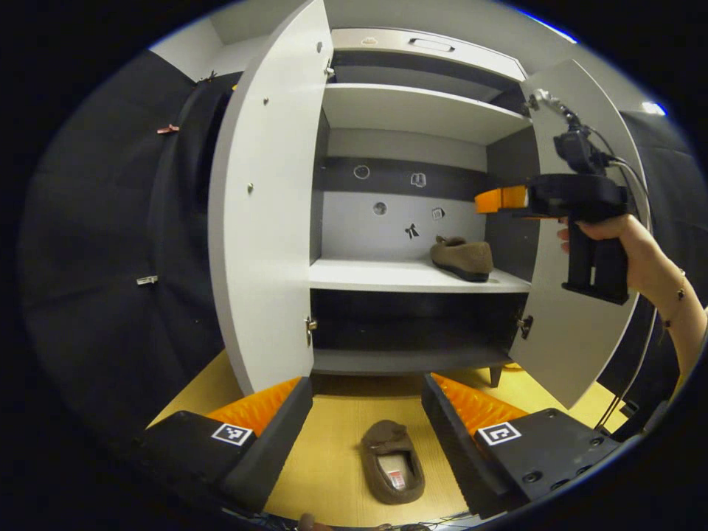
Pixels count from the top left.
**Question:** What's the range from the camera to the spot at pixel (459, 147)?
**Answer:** About 59.7 centimetres.

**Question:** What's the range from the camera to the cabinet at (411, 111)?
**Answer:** About 45.7 centimetres.

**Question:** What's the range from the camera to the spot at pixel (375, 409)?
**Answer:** About 42.9 centimetres.

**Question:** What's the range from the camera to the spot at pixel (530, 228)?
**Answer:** About 42.2 centimetres.

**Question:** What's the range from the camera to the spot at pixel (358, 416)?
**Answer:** About 40.7 centimetres.

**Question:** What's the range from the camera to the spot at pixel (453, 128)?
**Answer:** About 51.8 centimetres.

